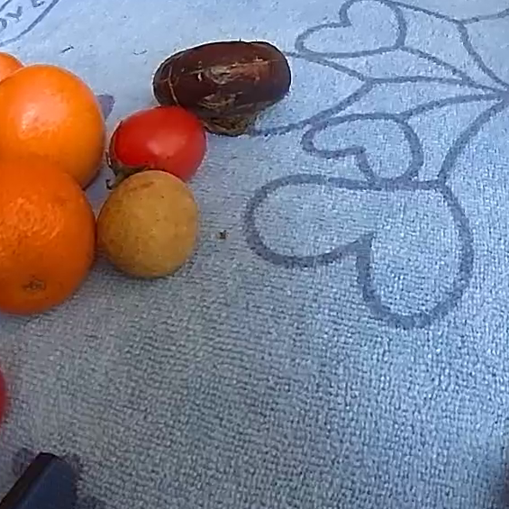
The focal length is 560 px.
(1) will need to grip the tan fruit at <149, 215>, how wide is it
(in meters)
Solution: The width of the tan fruit at <149, 215> is 0.024 m.
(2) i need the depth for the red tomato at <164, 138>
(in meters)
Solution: In this image, the depth of the red tomato at <164, 138> is roughly 0.142 m.
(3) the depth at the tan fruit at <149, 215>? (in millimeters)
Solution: The estimated depth of the tan fruit at <149, 215> from the camera is 124 mm.
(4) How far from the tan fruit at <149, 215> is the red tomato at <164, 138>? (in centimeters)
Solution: The straight-line distance between the red tomato at <164, 138> and the tan fruit at <149, 215> is 3.1 cm.
